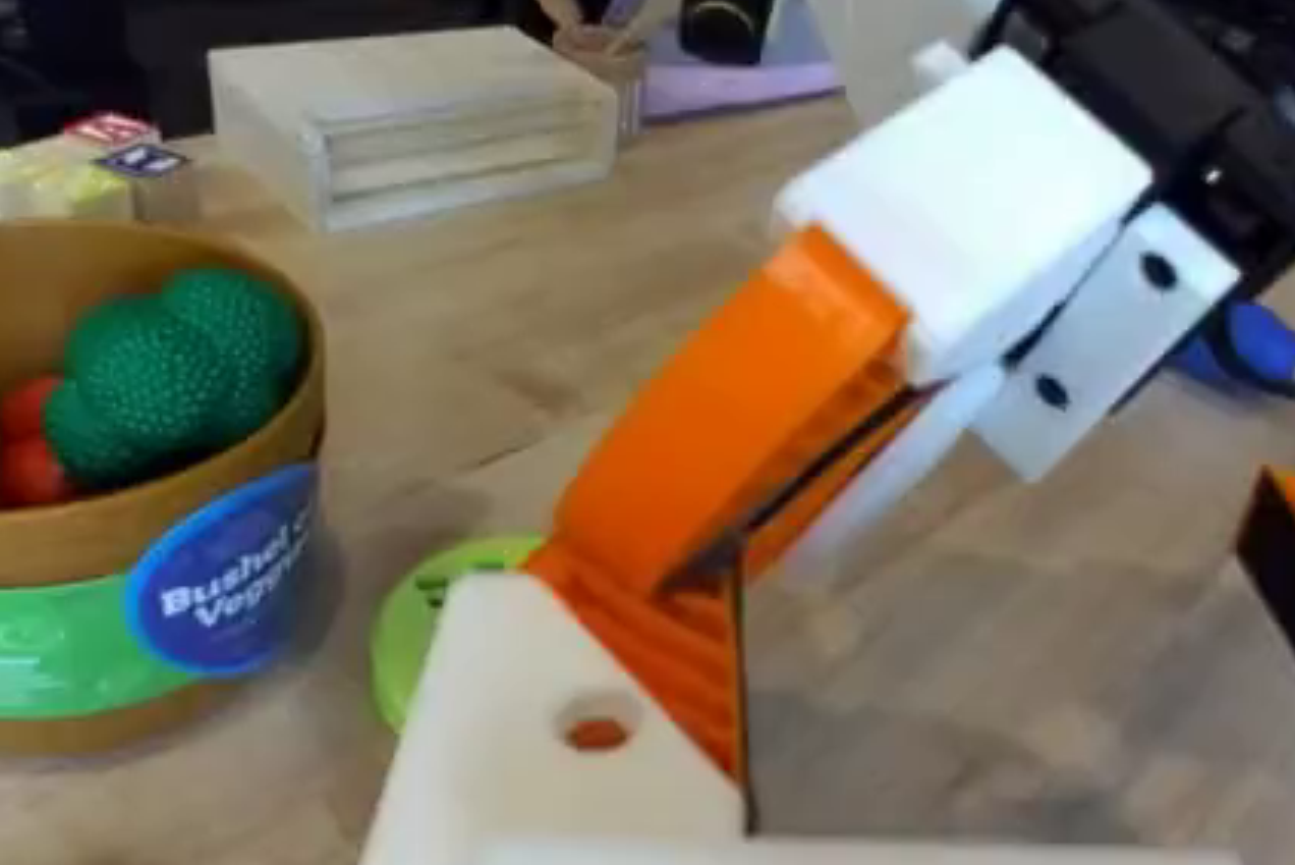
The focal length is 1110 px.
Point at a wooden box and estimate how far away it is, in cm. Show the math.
Position in the image: (410, 117)
Endpoints: (225, 144), (618, 111)
Size in the image = sqrt((618 - 225)**2 + (144 - 111)**2) = 394 px
Physical size ~ 20.9 cm
Depth = focal length * physical size / size in the image = 1110 * 20.9 / 394 = 58.9 cm
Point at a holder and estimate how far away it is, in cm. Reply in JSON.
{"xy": [32, 609], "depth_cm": 25.6}
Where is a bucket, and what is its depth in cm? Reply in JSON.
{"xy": [47, 551], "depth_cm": 24.7}
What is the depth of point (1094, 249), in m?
0.178
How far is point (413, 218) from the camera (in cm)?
58.0
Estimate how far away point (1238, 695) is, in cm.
40.5
